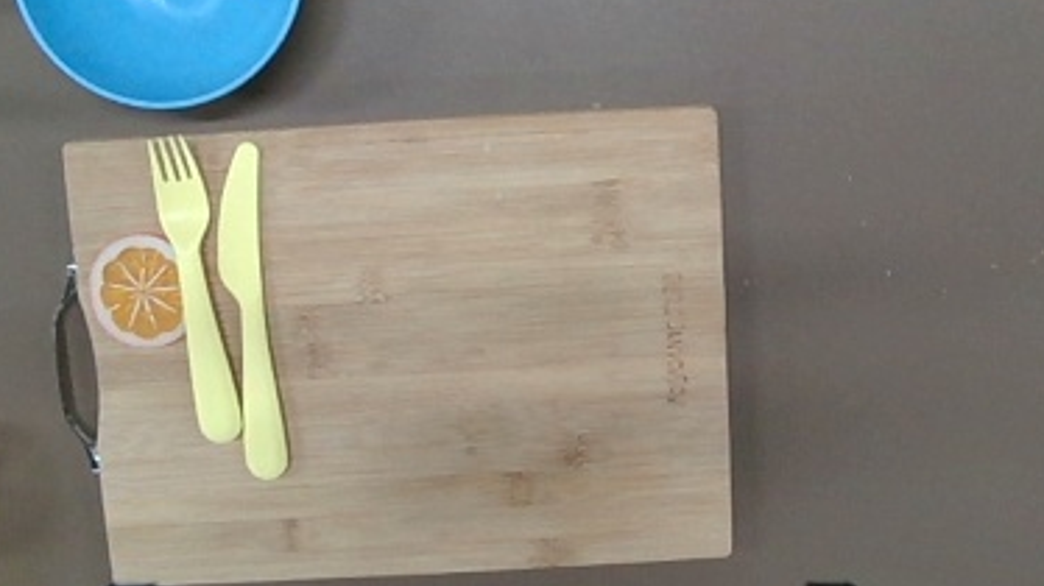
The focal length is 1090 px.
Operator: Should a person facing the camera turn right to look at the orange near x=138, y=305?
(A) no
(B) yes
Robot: B
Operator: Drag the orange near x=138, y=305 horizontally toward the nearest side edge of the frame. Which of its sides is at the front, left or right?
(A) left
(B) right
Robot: A
